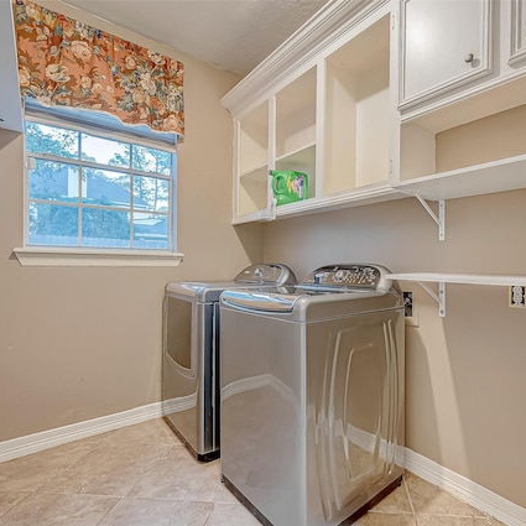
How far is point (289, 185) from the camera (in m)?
2.221
